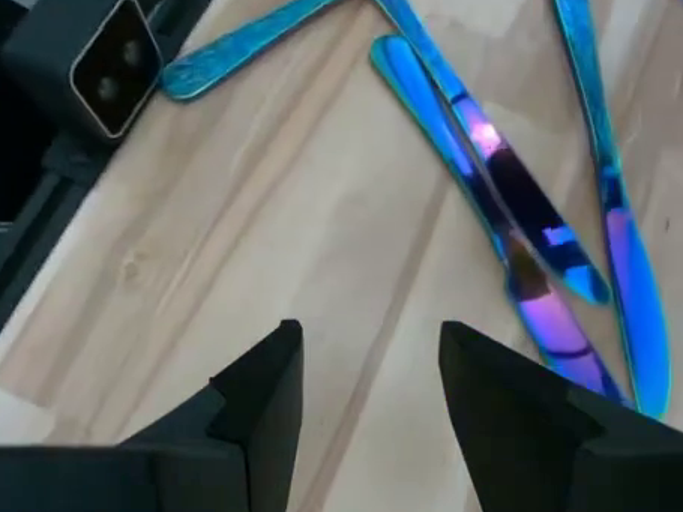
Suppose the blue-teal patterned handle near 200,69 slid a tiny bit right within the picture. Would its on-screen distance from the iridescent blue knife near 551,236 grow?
no
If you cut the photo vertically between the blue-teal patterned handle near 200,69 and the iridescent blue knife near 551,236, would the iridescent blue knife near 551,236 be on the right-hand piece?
yes
